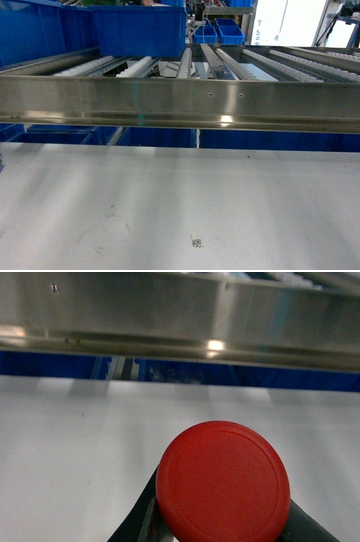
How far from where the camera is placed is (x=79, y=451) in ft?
0.94

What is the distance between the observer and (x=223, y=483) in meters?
0.06

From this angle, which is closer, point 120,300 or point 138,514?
point 138,514

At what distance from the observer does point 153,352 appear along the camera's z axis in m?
0.28

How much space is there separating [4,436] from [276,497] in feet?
1.12

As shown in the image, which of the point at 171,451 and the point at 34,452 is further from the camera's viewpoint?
the point at 34,452

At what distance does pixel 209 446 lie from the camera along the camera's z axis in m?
0.07

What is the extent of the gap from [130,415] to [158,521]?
0.913ft

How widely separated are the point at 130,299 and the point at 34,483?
0.23 metres

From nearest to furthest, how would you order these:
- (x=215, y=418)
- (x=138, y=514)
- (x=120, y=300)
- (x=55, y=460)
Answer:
(x=138, y=514)
(x=120, y=300)
(x=55, y=460)
(x=215, y=418)

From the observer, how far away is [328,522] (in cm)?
27.0

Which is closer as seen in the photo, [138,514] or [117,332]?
[138,514]

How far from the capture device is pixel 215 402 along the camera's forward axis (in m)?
0.37

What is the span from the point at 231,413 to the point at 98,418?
200mm

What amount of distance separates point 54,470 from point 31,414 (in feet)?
0.32

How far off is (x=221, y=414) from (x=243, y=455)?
0.29 m

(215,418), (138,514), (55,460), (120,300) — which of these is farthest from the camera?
(215,418)

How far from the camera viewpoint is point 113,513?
9.63 inches

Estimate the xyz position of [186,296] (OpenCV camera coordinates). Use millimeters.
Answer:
(2, -116, 227)

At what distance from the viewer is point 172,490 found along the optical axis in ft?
0.21

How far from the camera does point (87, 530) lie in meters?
0.23

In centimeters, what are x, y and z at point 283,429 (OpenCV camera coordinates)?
(15.3, 2.8, 35.2)

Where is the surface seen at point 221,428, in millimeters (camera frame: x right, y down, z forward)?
(11, 5, 70)
